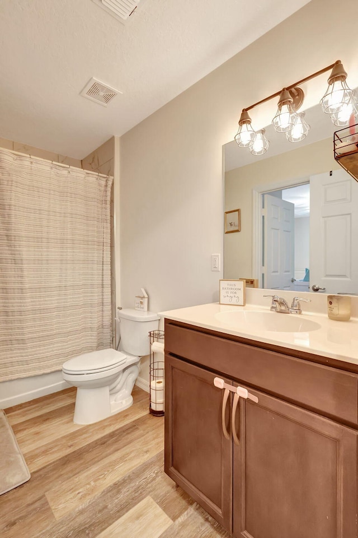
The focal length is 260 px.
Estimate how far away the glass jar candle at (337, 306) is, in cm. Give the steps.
Edges: (339, 295), (339, 321)
Physical size ≈ 11.1 cm
Size in pixels = 321 − 295 = 26 px
Depth = focal length × physical size / size in pixels = 260 × 11.1 / 26 = 111.0 cm
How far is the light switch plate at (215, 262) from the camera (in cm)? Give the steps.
Edges: (215, 254), (215, 271)
Physical size ≈ 11.4 cm
Size in pixels = 271 − 254 = 17 px
Depth = focal length × physical size / size in pixels = 260 × 11.4 / 17 = 174.4 cm
